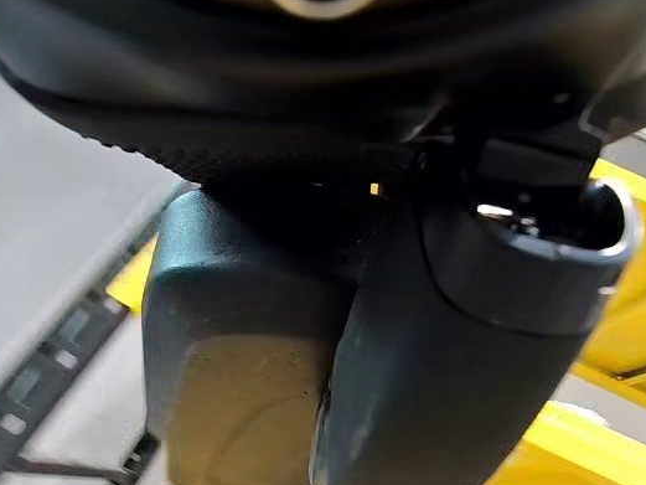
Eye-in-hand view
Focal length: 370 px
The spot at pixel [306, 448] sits 9.7 centimeters from the camera.
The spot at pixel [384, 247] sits 6.4 centimeters from the camera.
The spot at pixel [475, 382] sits 6.1 centimeters from the camera.
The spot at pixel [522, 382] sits 6.0 centimeters from the camera.
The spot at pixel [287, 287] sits 7.3 centimeters from the camera.
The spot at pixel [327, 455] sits 8.2 centimeters from the camera.
